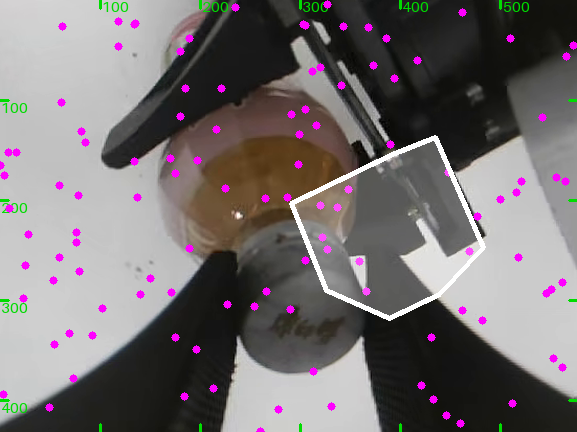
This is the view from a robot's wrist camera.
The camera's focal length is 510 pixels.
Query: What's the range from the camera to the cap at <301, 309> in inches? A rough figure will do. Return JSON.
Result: {"estimate_in": 4}
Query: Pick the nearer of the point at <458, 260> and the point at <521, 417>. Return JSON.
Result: {"estimate": "point at <521, 417>"}
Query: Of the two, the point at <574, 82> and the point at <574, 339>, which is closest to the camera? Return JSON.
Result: {"estimate": "point at <574, 82>"}
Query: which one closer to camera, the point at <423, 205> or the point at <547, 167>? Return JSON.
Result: {"estimate": "point at <547, 167>"}
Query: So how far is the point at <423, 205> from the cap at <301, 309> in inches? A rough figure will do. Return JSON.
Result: {"estimate_in": 3}
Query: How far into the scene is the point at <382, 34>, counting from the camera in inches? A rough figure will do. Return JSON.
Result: {"estimate_in": 5}
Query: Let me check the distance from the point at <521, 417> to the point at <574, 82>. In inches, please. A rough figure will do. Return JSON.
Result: {"estimate_in": 2}
